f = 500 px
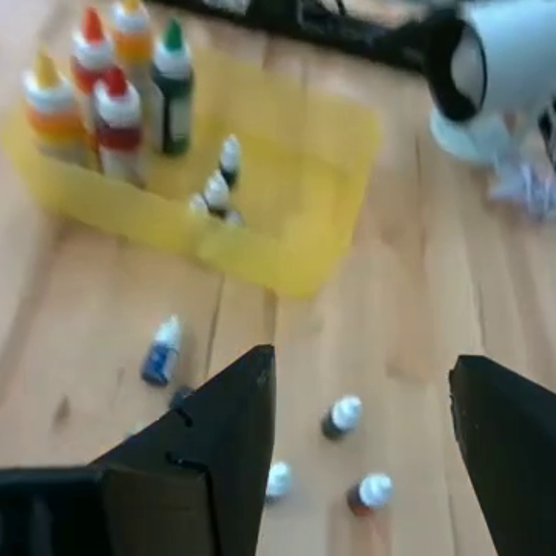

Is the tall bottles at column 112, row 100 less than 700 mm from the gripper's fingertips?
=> Yes.
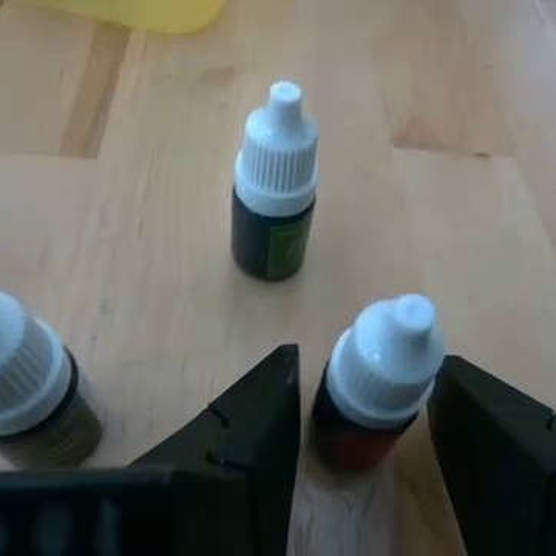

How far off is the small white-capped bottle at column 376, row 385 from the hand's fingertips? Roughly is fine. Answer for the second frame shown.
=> 34 mm.
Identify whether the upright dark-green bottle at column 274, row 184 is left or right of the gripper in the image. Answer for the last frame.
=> Left.
